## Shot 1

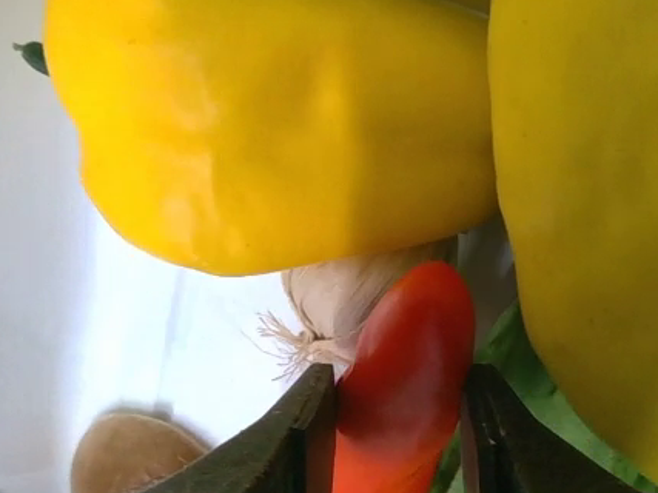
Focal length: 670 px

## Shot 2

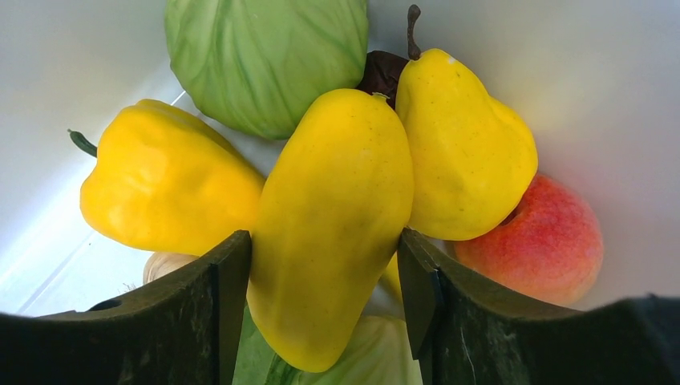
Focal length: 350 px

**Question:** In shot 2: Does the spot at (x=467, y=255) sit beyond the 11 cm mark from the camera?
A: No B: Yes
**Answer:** B

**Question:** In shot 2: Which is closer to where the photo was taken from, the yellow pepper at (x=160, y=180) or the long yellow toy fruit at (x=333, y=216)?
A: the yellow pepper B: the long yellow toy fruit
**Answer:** B

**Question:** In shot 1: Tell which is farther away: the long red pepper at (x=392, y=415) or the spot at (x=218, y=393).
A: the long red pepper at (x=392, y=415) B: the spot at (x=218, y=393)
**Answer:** B

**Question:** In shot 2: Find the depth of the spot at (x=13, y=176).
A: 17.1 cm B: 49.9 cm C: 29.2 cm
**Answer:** A

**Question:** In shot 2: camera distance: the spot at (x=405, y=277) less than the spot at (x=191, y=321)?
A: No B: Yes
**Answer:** A

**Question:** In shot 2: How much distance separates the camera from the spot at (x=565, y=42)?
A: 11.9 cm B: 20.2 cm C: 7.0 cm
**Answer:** A

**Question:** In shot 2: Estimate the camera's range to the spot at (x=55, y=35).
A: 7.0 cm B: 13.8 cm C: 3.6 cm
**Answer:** B

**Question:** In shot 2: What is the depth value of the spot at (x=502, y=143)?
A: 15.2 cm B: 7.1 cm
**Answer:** A

